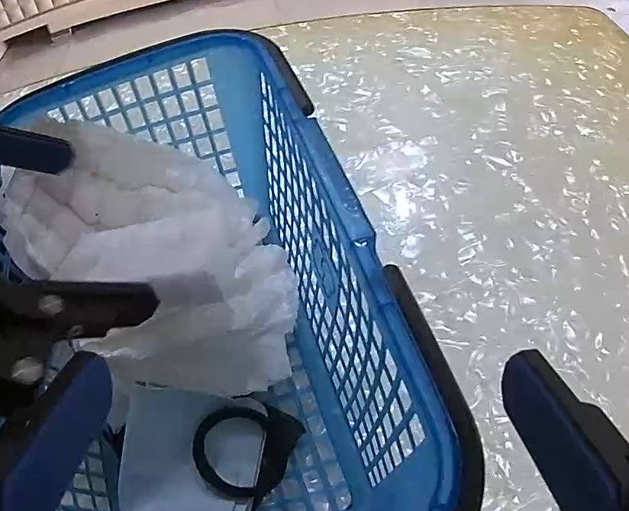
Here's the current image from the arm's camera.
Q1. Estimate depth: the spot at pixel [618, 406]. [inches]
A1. About 8.4 inches.

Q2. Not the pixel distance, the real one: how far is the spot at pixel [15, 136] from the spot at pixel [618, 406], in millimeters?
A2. About 338 millimeters.

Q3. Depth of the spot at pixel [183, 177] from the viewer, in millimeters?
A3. About 264 millimeters.

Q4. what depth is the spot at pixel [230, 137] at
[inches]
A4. About 10.6 inches.

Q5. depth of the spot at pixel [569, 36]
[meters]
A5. About 0.418 meters.

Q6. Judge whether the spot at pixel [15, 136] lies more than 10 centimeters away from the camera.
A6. Yes.

